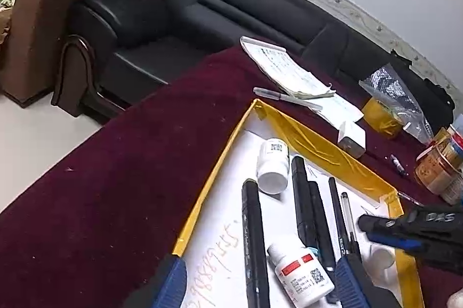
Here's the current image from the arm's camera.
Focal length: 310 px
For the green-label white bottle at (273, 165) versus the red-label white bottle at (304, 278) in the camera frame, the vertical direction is up.
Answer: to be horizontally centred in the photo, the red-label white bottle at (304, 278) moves left.
